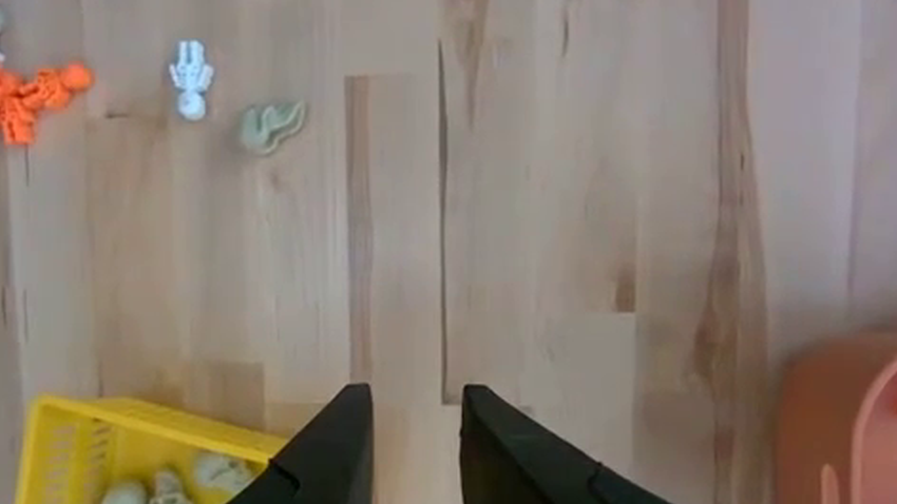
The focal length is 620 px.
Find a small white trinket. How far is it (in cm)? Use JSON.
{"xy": [189, 71], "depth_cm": 28.8}
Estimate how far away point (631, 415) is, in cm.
28.2
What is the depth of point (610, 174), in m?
0.27
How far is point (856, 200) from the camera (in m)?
0.26
